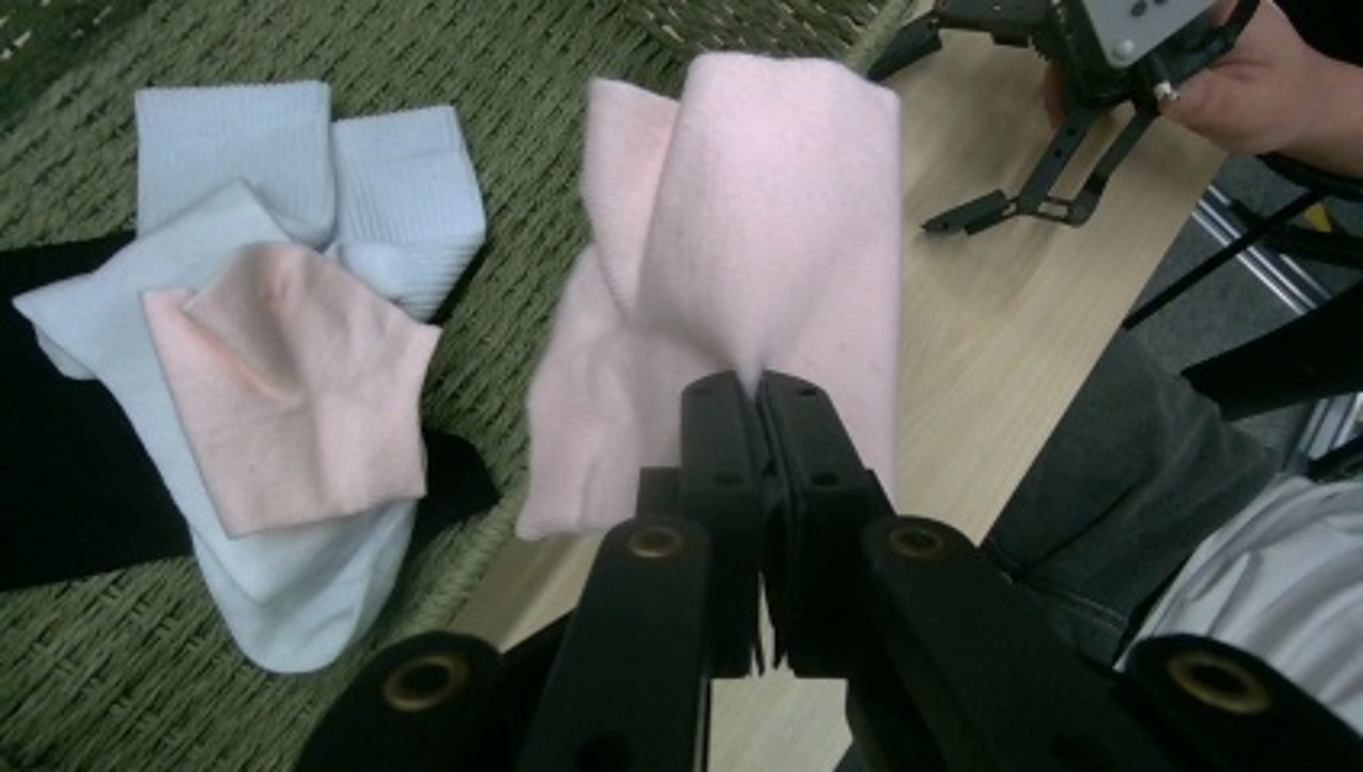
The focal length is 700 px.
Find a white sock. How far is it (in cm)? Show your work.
Pixel: (223, 133)
Edges: (141, 168), (330, 163)
Size in the image = √((330 − 141)² + (168 − 163)²) = 189 px
Real size ≈ 6.9 cm
Distance = focal length × real size / size in the image = 700 × 6.9 / 189 = 25.6 cm
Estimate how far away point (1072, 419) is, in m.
0.44
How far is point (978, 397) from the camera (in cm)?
34.8
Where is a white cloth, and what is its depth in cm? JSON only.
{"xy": [1264, 590], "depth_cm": 38.7}
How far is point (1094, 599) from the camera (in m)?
0.43
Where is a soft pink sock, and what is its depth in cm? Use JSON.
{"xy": [734, 271], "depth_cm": 12.6}
